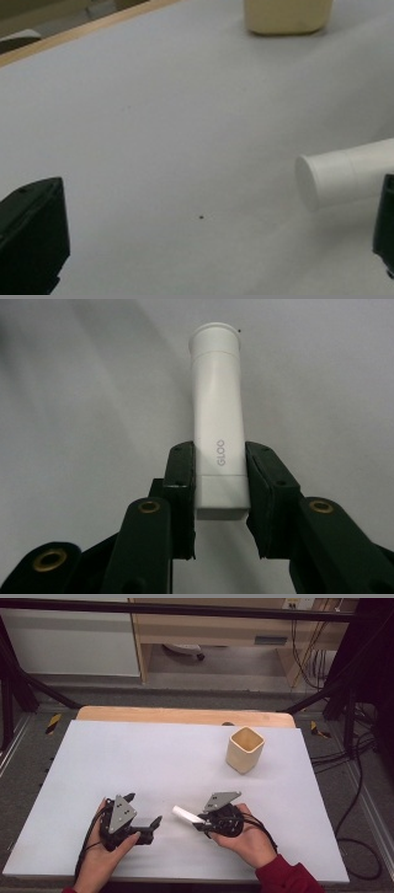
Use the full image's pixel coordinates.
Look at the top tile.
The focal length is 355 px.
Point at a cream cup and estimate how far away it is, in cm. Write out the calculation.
Pixel: (288, 2)
Endpoints: (244, 5), (331, 5)
Size in the image = 331 − 244 = 87 px
Actual size ≈ 7.9 cm
Depth = focal length × actual size ÷ size in the image = 355 × 7.9 ÷ 87 = 32.2 cm
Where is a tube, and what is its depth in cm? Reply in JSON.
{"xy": [393, 161], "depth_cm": 15.6}
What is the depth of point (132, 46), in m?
0.378
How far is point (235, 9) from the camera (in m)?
0.418
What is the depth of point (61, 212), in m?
0.088
